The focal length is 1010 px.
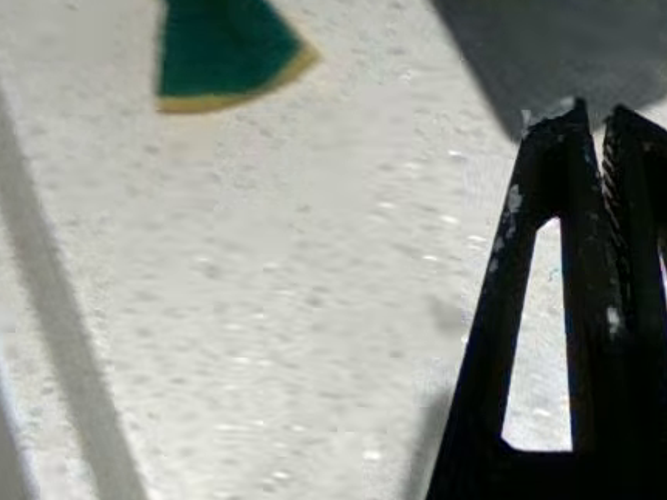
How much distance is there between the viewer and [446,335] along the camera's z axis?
1.027 feet

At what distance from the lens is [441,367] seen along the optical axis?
30.9cm

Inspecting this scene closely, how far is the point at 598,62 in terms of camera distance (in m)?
0.554

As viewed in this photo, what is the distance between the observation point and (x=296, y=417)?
313 mm
